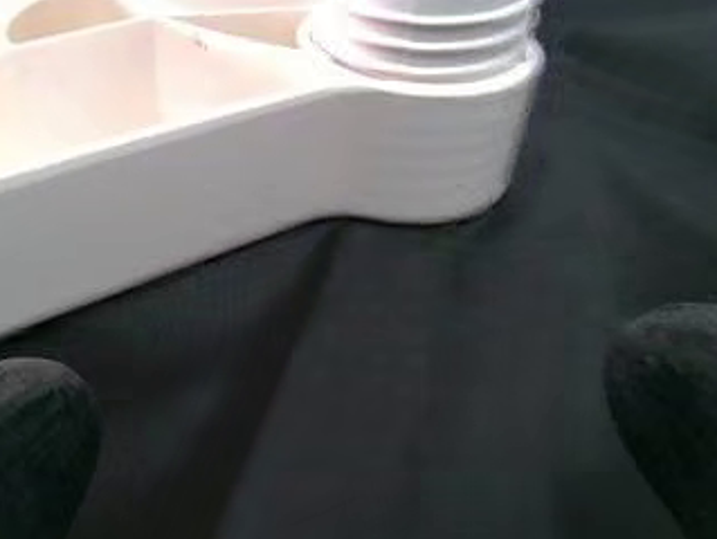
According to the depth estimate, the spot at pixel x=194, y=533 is 4.9 in from the camera.
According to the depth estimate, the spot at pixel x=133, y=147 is 5.6 in from the camera.
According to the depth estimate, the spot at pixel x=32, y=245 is 5.6 in from the camera.
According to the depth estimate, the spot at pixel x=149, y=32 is 7.7 in from the camera.
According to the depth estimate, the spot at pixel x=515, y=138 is 7.3 in from the camera.
